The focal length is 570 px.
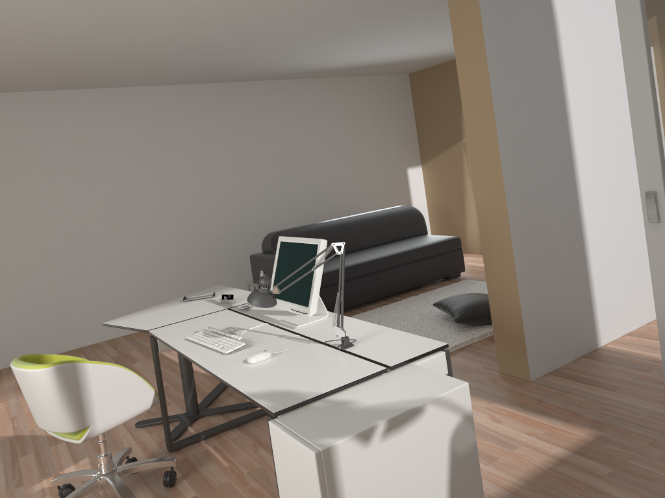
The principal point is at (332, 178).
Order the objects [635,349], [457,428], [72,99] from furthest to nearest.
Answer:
1. [72,99]
2. [635,349]
3. [457,428]

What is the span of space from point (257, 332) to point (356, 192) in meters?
4.92

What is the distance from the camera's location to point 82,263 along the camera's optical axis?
5.86 m

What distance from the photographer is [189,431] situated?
3469 millimetres

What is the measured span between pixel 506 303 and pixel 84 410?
7.96ft

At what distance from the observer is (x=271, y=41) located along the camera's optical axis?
5029 millimetres

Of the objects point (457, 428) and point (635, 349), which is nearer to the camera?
point (457, 428)

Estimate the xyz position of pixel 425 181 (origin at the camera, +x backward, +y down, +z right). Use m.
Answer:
(-8.35, 0.05, 1.35)

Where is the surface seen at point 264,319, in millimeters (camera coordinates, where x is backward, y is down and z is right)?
(-3136, 775, -372)

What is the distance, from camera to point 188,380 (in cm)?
363

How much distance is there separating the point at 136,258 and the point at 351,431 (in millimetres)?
4918

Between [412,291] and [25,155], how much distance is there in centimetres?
418

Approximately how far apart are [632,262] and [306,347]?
2.78m

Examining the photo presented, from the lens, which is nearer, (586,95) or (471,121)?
(471,121)

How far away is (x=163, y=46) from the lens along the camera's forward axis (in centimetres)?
464

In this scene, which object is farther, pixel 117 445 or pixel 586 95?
pixel 586 95

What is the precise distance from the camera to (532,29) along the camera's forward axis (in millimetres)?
3673

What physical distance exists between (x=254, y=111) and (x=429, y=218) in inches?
122

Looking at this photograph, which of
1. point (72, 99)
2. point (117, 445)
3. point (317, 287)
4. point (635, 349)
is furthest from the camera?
point (72, 99)

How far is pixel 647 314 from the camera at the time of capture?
4.20 m

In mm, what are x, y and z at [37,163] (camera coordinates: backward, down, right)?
(-5689, -153, -2932)

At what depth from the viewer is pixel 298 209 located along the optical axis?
723 centimetres

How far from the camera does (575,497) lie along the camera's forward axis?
2.33 metres
